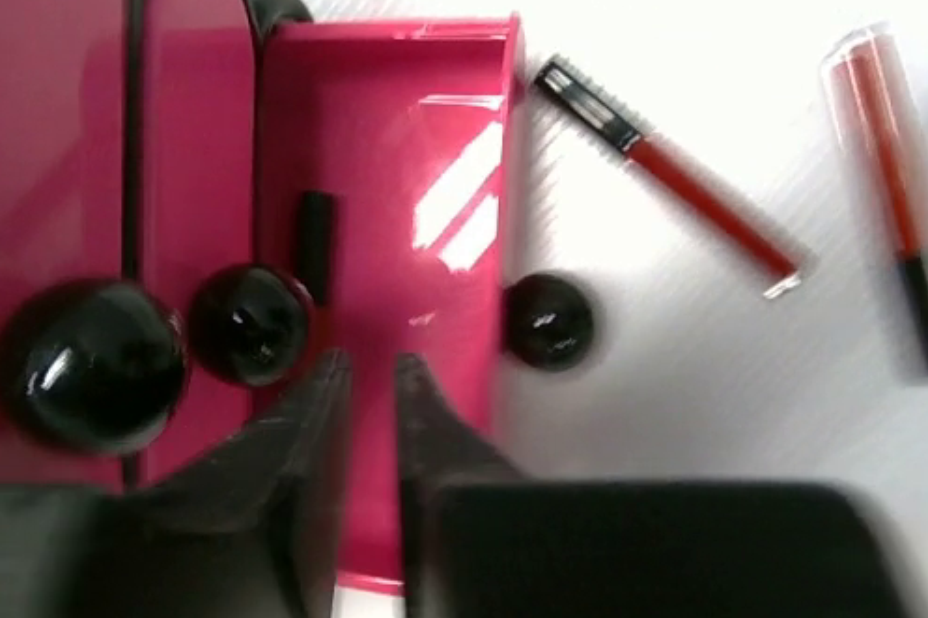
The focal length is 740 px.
Find the left/right offset of the slim lip tube seen at <555, 81> relative to the tips of the gripper. Answer in inches. No need to be exact. Reply in plain English. Measured sideways from the fingers, the position of the slim lip tube seen at <555, 81> is 2 inches to the right.
How far forward must the end effector still travel before its fingertips draw level with the slim lip tube seen at <555, 81> in inches? No need to be exact. Reply in plain English. Ignoring sideways offset, the slim lip tube seen at <555, 81> is ahead of the fingertips along the gripper's pointing direction by 5 inches.
